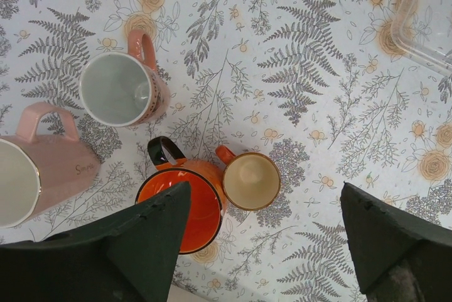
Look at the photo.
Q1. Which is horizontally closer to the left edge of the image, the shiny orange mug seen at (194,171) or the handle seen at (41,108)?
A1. The handle.

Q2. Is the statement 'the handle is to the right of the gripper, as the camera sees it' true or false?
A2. False.

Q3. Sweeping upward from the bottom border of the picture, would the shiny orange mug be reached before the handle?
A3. Yes.

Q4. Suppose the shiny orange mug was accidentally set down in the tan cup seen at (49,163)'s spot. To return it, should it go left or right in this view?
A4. Right.

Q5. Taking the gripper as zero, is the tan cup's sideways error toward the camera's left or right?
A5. Left.

